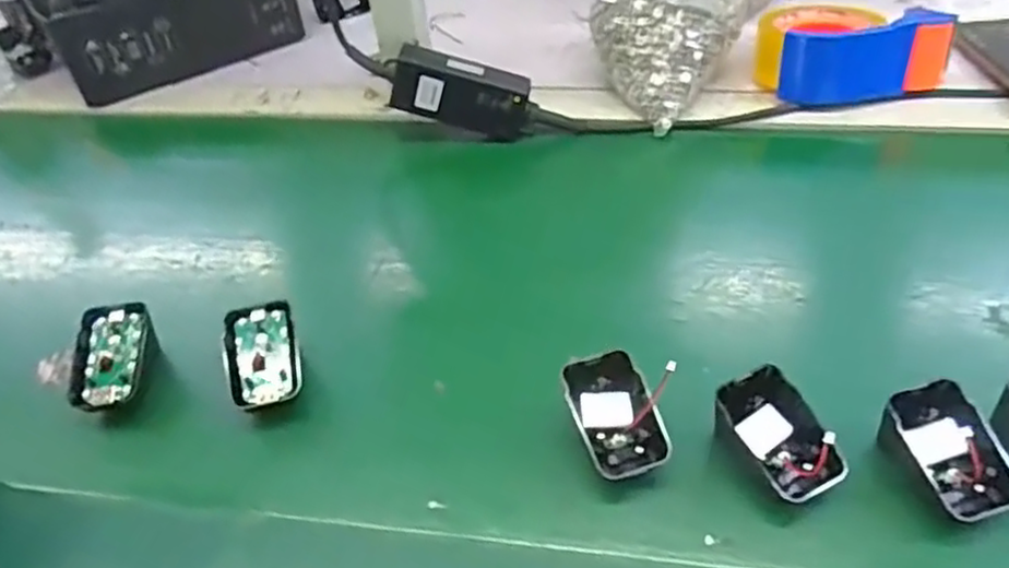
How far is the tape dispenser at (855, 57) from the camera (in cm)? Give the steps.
Opposite edges: (776, 75), (951, 46)
True size ≈ 15.6 cm
Size in the image = √((951 - 776)² + (75 - 46)²) = 177 px
Focal length ≈ 750 px
Distance = focal length · true size / size in the image = 750 · 15.6 / 177 = 66.1 cm
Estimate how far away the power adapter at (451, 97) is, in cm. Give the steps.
Opposite edges: (394, 73), (528, 113)
True size ≈ 11.9 cm
Size in the image = √((528 - 394)² + (113 - 73)²) = 140 px
Distance = focal length · true size / size in the image = 750 · 11.9 / 140 = 63.8 cm
